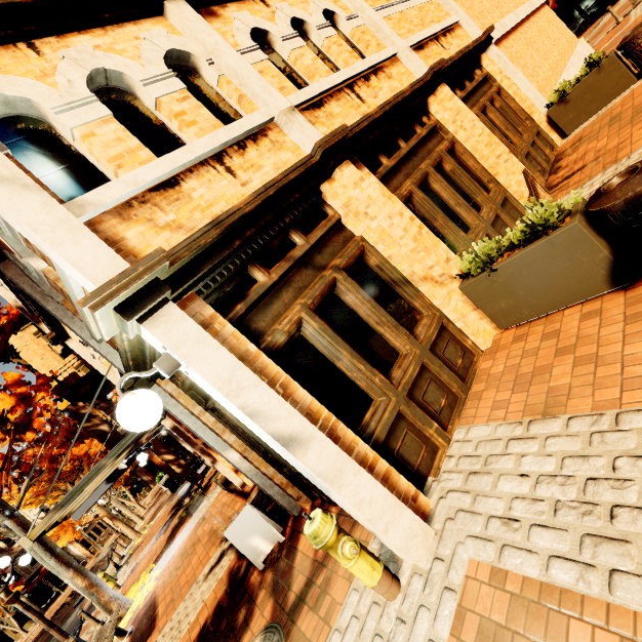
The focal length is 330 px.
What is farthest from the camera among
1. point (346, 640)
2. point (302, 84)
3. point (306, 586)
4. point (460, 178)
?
point (460, 178)

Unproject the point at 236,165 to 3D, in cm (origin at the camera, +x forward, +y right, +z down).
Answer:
(368, -96, -175)

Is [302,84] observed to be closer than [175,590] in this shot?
Yes

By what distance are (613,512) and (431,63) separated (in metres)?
8.21

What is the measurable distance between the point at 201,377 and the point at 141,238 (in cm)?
140

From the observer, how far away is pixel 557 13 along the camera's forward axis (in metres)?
25.7

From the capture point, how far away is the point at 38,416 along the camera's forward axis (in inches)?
385

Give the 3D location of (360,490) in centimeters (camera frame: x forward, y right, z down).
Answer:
(281, 33, 144)

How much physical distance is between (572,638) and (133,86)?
18.9 ft

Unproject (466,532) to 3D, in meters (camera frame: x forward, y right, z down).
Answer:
(2.72, 1.19, 1.74)

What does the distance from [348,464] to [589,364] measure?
92.3 inches

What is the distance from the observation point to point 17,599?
784cm

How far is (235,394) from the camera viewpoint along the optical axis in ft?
8.67

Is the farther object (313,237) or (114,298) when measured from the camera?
(313,237)

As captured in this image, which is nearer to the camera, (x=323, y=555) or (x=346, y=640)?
(x=346, y=640)

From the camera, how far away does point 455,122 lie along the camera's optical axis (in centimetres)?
638

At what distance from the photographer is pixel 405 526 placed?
2868 mm

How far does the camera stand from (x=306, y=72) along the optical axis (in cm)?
499

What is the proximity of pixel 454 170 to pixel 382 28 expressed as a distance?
3.04 meters

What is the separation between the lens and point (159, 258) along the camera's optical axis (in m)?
2.58

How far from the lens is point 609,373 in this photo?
2.75 meters

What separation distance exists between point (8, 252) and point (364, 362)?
498 centimetres

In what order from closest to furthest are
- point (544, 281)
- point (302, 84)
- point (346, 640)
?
point (346, 640) < point (544, 281) < point (302, 84)
